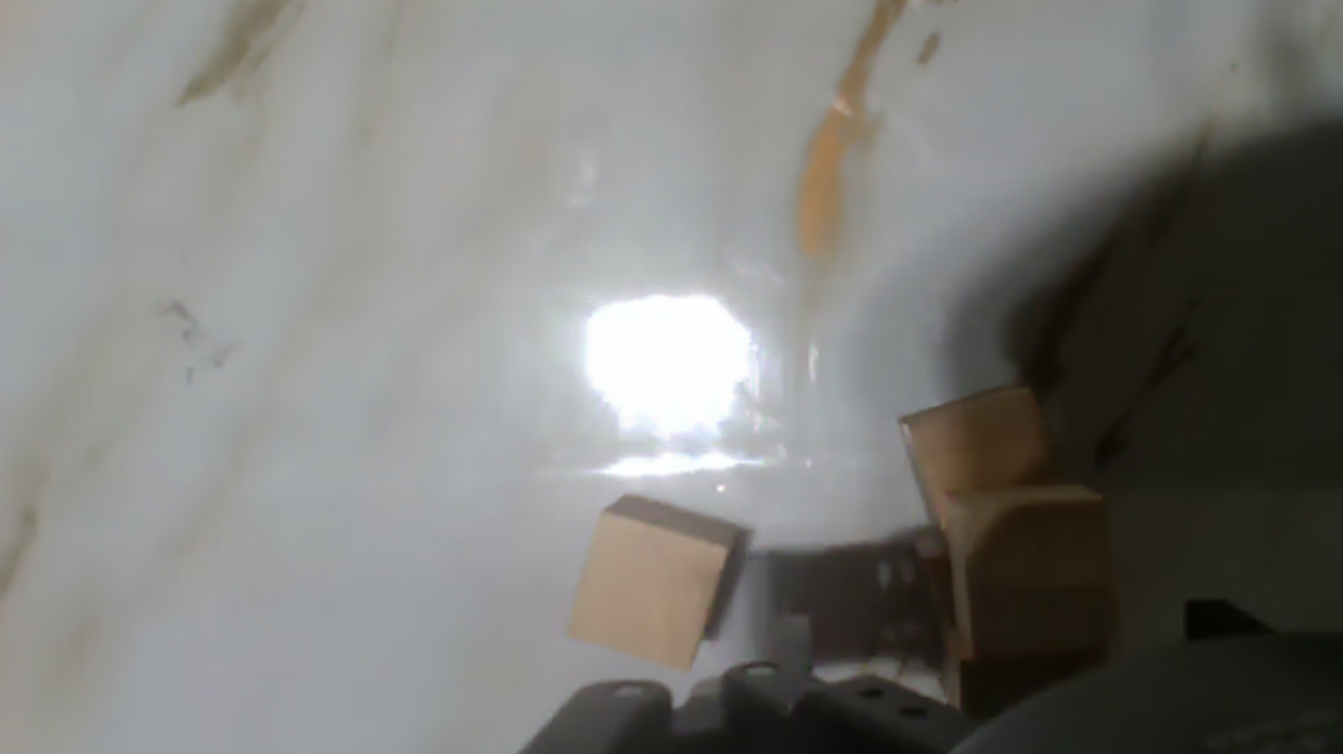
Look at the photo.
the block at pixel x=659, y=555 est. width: 30 millimeters
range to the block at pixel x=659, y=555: 249 millimeters
